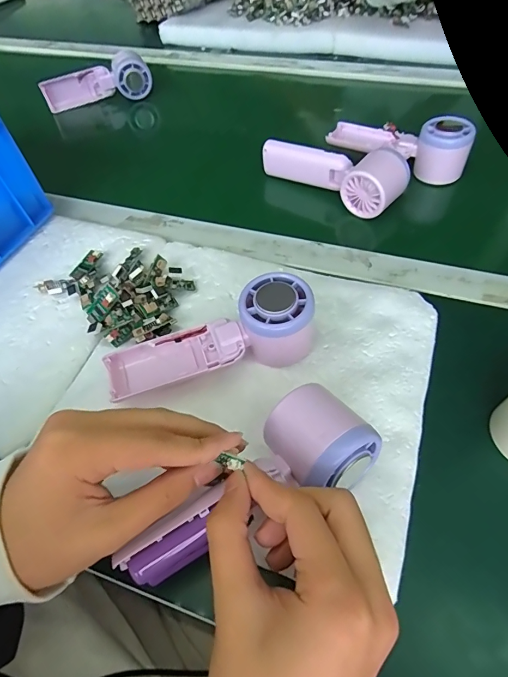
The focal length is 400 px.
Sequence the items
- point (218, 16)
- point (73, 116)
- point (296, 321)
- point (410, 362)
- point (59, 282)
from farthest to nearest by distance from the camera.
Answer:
point (218, 16) > point (73, 116) > point (59, 282) > point (410, 362) > point (296, 321)

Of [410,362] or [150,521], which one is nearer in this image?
[150,521]

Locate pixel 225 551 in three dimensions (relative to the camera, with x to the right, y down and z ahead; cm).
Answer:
(-1.3, 9.9, 18.6)

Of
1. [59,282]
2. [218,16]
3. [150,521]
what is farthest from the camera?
[218,16]

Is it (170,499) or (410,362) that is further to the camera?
(410,362)

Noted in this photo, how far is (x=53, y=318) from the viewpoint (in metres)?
0.366

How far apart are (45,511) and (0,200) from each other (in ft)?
1.106

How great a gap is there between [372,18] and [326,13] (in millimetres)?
79

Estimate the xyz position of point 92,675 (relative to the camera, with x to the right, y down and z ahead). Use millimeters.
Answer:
(-119, 247, 294)

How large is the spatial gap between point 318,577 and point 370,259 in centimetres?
30.9

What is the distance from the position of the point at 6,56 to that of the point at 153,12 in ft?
1.044

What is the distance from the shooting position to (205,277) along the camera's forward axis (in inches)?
15.19

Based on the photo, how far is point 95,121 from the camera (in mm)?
671

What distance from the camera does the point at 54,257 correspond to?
0.412m

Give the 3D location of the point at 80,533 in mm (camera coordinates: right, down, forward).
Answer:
(-83, 93, 192)

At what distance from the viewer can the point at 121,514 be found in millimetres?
202

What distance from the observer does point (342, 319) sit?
35.2 cm

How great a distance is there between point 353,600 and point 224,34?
87.7 centimetres

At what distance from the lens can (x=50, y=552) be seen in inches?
7.50

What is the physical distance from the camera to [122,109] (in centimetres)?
66.0

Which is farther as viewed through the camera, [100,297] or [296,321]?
[100,297]

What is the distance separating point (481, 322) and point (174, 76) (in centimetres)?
83.3

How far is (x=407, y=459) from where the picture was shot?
0.914 ft
